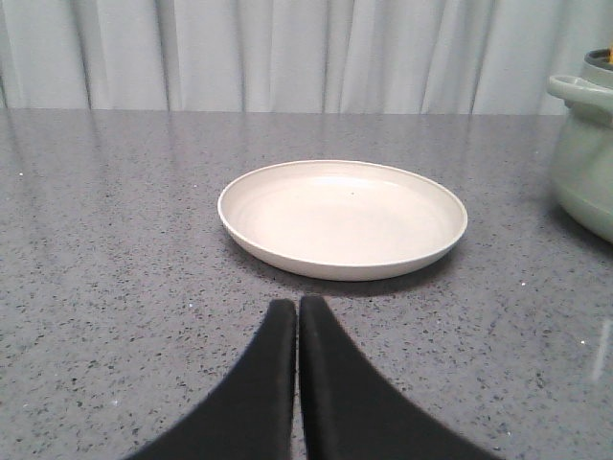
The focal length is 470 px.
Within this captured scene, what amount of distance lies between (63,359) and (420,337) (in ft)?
0.653

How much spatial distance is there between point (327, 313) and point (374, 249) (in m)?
0.260

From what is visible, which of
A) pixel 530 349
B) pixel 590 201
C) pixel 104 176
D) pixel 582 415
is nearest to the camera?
pixel 582 415

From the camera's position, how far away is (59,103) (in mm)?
759

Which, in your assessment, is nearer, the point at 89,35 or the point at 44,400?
the point at 44,400

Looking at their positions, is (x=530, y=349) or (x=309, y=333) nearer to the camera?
(x=309, y=333)

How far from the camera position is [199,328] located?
0.930 ft

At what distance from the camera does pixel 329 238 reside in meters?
0.374

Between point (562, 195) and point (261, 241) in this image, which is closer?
point (261, 241)

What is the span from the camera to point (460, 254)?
366 mm

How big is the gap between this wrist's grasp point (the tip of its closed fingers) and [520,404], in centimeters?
17.3

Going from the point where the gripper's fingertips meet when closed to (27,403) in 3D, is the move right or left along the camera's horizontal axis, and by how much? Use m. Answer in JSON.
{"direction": "left", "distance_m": 0.130}

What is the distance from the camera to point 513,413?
0.759 feet

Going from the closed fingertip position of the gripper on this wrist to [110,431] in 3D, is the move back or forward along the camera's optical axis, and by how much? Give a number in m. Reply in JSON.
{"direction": "forward", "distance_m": 0.098}

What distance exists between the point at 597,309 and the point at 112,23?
0.696 m

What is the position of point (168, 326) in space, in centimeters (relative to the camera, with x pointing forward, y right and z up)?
(28.5, -7.6, -6.9)

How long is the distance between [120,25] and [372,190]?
48.8 centimetres

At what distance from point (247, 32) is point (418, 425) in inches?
28.94

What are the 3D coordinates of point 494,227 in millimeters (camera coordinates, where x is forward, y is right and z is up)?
(408, 170, -14)

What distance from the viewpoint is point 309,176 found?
463 millimetres

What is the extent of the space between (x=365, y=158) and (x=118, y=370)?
1.288ft

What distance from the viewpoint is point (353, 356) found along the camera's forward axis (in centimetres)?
8.7

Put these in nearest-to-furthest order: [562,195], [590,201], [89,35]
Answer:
1. [590,201]
2. [562,195]
3. [89,35]

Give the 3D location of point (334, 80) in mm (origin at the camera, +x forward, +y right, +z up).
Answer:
(760, 62, 208)

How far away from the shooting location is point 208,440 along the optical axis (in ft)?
0.204

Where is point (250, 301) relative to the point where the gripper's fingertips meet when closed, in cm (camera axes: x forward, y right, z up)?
(18.6, -3.0, -2.8)

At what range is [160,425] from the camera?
0.726ft
